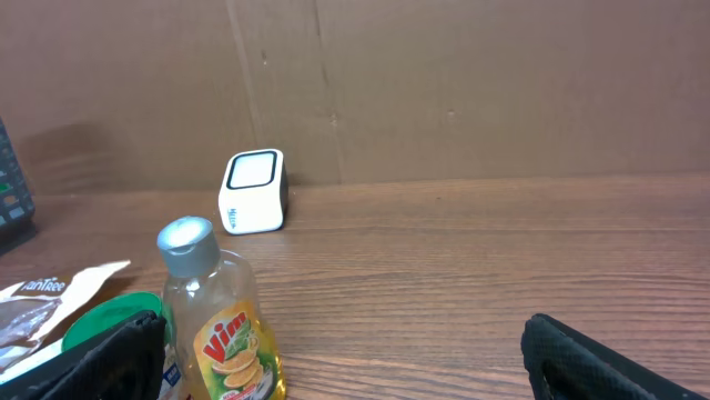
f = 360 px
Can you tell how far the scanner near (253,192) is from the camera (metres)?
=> 0.51 metres
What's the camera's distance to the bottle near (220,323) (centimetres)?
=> 22 centimetres
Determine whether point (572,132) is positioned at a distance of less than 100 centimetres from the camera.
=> Yes
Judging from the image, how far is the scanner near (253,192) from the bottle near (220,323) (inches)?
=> 12 inches
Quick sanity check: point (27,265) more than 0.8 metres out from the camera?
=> No
